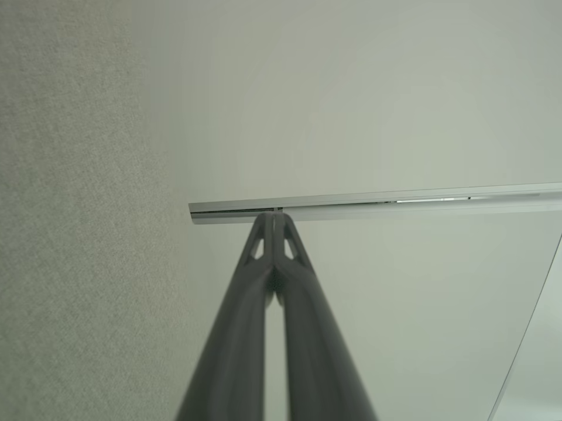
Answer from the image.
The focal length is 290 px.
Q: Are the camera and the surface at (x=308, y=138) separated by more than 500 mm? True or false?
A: True.
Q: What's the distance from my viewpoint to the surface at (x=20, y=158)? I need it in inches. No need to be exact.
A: 6 in.
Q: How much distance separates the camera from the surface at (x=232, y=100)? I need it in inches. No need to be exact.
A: 25 in.
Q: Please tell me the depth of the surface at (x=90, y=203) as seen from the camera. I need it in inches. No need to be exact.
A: 8 in.
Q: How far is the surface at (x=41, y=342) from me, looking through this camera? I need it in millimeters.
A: 166 mm.
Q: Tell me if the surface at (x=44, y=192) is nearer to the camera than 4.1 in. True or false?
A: False.
